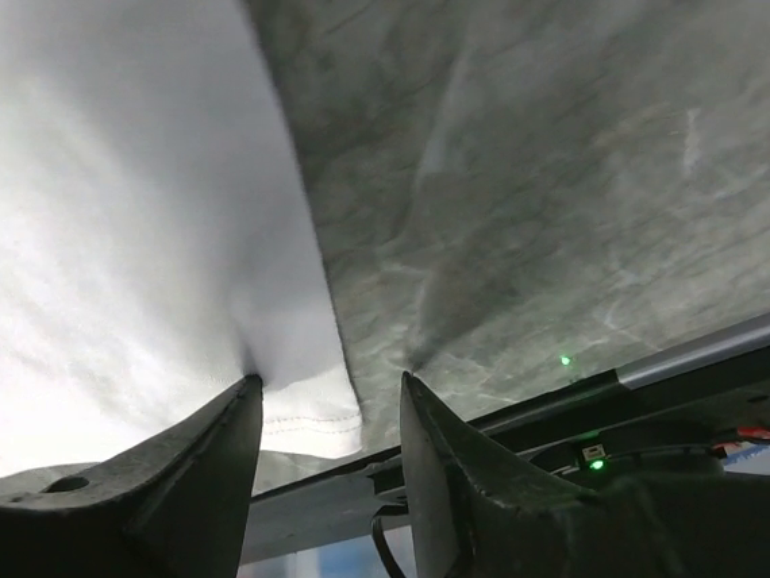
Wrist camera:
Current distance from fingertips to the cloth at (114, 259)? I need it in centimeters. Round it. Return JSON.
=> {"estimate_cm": 7}
